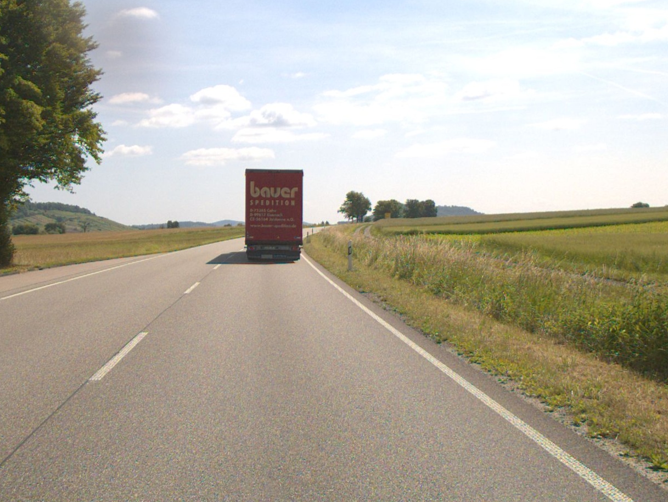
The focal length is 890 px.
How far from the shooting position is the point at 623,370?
1009cm

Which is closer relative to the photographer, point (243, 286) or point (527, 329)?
point (527, 329)

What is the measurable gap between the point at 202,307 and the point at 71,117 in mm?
16888

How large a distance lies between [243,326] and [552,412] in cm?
682

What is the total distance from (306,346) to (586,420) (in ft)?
15.8

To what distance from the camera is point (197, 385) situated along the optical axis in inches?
340

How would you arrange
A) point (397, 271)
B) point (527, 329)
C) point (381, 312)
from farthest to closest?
point (397, 271), point (381, 312), point (527, 329)

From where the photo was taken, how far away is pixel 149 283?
2464 cm

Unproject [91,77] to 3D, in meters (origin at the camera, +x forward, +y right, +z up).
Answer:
(34.40, -9.59, 6.54)

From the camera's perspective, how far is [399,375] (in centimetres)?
948

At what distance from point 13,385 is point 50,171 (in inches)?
1322

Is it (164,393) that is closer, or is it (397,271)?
(164,393)

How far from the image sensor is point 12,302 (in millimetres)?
18345

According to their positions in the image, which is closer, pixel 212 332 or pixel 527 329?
pixel 212 332

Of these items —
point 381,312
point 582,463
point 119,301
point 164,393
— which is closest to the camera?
point 582,463

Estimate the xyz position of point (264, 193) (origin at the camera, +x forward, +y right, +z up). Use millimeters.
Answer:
(38286, -3022, 2390)

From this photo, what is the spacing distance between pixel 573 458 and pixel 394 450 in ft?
3.93

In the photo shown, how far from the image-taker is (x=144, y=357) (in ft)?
34.2

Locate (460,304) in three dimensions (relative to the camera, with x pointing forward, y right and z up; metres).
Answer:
(18.96, 2.67, -1.07)

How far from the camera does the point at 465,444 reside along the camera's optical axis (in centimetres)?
645

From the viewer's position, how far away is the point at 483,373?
9751 mm

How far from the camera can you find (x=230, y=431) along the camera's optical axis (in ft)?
22.1

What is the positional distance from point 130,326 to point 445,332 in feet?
15.9
